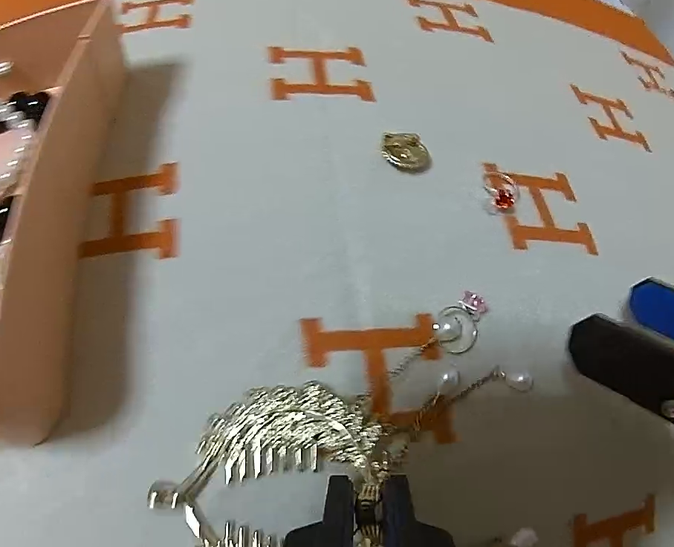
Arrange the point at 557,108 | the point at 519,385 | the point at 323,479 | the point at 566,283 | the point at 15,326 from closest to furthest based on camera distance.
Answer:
the point at 15,326 → the point at 323,479 → the point at 519,385 → the point at 566,283 → the point at 557,108

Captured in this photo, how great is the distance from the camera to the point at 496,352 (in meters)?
0.154

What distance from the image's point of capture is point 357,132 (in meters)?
0.191

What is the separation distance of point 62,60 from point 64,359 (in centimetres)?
14.7

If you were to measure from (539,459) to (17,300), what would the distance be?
0.567 feet

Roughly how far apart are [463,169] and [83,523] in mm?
197

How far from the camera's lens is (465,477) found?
13.3 cm

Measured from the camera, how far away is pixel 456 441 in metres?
0.138

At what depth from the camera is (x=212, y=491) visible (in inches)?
4.83

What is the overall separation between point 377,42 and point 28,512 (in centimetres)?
26.0

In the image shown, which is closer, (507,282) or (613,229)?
(507,282)

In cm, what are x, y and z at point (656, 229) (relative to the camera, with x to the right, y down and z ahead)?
(16.5, -3.3, 19.8)

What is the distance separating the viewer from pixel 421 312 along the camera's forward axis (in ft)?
0.514

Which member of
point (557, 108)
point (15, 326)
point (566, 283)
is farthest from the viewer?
point (557, 108)

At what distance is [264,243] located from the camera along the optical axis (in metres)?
0.161

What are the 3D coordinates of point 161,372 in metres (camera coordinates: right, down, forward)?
(-0.057, 0.030, 0.137)

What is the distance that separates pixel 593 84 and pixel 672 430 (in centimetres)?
21.6

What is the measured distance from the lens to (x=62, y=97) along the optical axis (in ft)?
0.419

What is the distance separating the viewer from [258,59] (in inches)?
8.16

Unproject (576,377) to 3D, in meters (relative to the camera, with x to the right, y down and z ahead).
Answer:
(0.091, 0.036, 0.154)

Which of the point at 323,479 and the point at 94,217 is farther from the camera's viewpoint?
the point at 94,217

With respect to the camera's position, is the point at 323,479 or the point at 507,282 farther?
the point at 507,282

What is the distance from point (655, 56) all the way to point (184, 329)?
42.3cm
